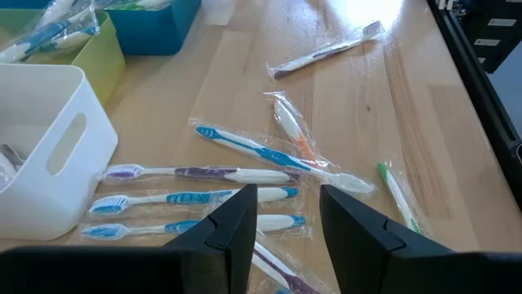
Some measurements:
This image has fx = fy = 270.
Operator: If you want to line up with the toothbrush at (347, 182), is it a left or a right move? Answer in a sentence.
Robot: Compared with the jaws, the toothbrush at (347, 182) is off to the right.
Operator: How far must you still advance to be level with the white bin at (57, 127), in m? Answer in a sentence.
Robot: For the fingertips to be even with the white bin at (57, 127), the arm must advance 0.096 m.
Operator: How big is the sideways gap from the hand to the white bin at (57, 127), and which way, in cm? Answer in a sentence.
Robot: For the fingers to line up with the white bin at (57, 127), the hand should shift 16.8 cm to the left.
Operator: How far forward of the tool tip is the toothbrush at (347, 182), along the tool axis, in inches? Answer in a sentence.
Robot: Projected onto the approach axis, the distance from the fingertips to the toothbrush at (347, 182) comes to 4.5 in.
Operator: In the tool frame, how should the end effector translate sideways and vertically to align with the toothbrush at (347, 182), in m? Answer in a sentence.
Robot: The in-plane displacement from the gripper axis to the toothbrush at (347, 182) amounts to 0.064 m to the right and 0.052 m down.
